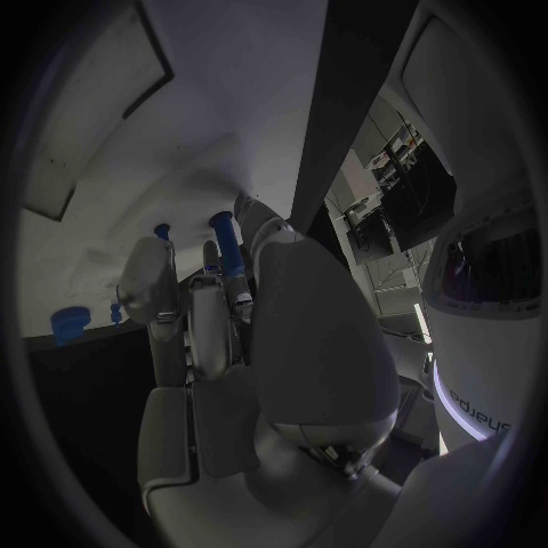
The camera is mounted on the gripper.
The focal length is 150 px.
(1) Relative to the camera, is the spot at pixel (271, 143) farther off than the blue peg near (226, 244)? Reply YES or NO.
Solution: NO
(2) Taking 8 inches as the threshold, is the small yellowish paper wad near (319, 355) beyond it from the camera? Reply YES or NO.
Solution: I can't find the small yellowish paper wad in this picture.
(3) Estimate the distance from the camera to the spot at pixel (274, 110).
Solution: 2.7 inches
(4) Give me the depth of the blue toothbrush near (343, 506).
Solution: I can't see the blue toothbrush here.
